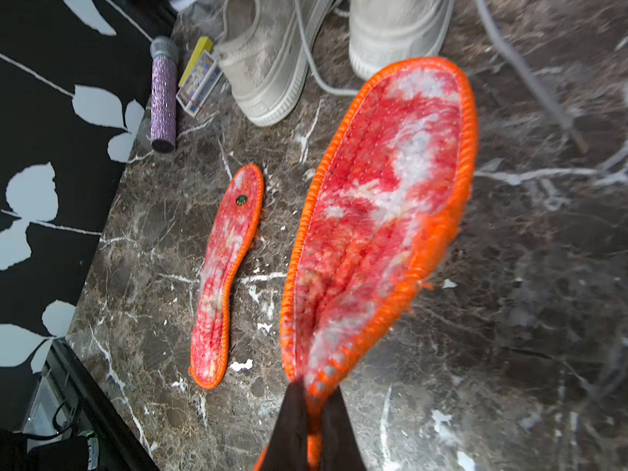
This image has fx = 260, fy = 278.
1. How far is the spot at pixel (x=494, y=403) from where the picture was taken? Report lengths in millimeters. Just the number.
156
2. From the camera, how far is the spot at pixel (x=264, y=209)? Report lengths in millimeters. Just the number.
298
3. If I'm looking through this camera, how far away is the spot at pixel (x=608, y=283)? Report lengths in millimeters. Just the number.
145
4. Which of the spot at pixel (x=213, y=403) and the spot at pixel (x=228, y=174) is at the front, depth-wise?
spot at pixel (x=213, y=403)
5. What's the depth of the spot at pixel (x=607, y=396) in this frame? Report lengths in millimeters. Just the number.
135
6. distance from camera to the spot at pixel (x=504, y=179)? Report lengths in millimeters. Just the number.
183
